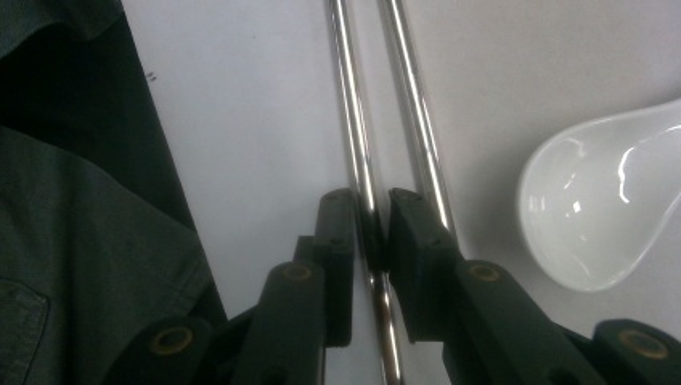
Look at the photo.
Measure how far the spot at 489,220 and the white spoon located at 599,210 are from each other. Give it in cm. Close to 3.0 cm.
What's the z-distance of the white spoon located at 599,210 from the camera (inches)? Estimated at 3.9 in.
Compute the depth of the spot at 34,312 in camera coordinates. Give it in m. Approximately 0.153 m.
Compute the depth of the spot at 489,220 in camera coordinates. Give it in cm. Depth: 11.1 cm.
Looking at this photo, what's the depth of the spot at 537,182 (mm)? It's 93 mm away.
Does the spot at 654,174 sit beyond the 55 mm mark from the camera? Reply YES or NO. YES
